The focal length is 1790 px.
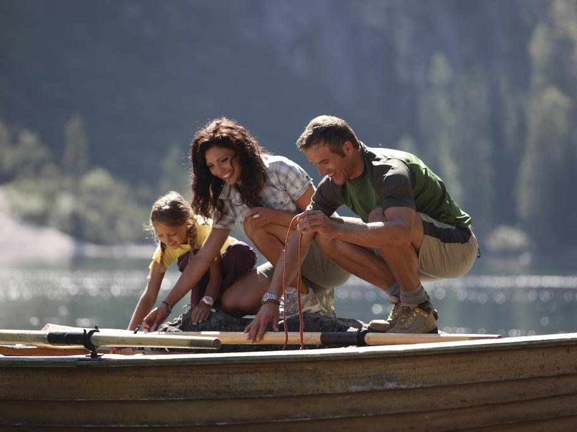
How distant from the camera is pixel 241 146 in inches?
446

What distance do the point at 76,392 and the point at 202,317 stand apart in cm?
346

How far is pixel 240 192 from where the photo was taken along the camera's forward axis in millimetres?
11694

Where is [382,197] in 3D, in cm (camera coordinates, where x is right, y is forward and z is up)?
(51, 968, 10)

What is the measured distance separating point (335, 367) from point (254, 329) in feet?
6.07

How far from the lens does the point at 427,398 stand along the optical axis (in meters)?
8.45

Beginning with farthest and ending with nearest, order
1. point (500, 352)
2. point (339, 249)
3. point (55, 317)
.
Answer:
1. point (55, 317)
2. point (339, 249)
3. point (500, 352)

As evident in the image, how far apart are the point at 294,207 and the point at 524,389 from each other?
12.1 ft

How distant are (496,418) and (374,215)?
1.80 meters

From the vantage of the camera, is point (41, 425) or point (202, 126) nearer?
point (41, 425)

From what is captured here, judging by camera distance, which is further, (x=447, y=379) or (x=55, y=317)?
(x=55, y=317)

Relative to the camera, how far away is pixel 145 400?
8607 mm

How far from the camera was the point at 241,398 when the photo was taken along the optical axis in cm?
851

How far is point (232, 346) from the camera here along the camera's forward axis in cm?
1155

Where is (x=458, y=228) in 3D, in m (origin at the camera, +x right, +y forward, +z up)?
(1.03, 10.90, -0.07)

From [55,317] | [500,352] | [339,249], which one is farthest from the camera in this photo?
[55,317]

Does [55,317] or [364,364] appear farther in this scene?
[55,317]

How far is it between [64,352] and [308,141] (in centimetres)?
292

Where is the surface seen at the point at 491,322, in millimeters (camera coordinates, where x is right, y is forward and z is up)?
(4725, 41608, -2488)

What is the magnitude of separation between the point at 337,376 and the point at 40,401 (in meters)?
1.54

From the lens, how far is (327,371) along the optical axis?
840 centimetres

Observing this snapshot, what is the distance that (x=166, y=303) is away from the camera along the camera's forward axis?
12.0m

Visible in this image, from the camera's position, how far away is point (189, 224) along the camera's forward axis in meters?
12.7
